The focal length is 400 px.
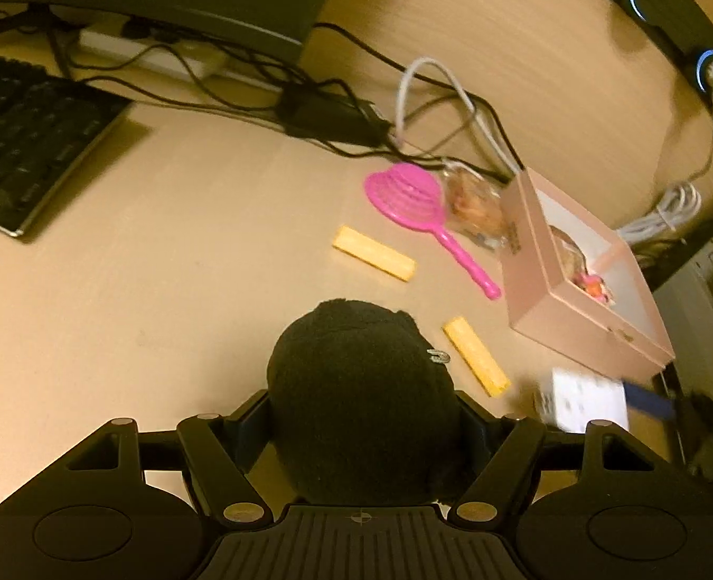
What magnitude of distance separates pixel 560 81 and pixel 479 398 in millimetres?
359

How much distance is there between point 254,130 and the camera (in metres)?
0.340

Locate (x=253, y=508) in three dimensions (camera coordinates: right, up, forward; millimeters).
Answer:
(-18, -39, 63)

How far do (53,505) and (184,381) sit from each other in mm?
133

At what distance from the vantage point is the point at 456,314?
30.4 cm

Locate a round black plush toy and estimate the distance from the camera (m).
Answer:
(358, 403), 0.111 m

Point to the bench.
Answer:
[147, 269]

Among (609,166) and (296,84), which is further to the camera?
(609,166)

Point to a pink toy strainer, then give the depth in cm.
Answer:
(408, 198), 34.1 cm

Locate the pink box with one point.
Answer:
[585,291]

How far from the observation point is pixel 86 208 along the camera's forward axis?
0.694ft

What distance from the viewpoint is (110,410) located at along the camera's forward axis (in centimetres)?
15.5

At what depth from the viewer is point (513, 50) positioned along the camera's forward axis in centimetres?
35.4

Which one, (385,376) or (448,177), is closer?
(385,376)

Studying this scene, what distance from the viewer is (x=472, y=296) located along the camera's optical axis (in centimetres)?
32.7

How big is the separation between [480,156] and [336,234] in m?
0.264

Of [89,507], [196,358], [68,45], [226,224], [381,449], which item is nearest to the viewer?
[89,507]

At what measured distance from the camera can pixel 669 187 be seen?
0.413m

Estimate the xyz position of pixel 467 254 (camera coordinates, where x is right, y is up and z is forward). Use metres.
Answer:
(0.099, 0.032, 0.348)

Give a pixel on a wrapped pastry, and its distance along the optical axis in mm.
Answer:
(472, 204), 361 mm

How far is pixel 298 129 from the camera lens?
1.167 ft

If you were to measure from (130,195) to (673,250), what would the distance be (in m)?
0.655
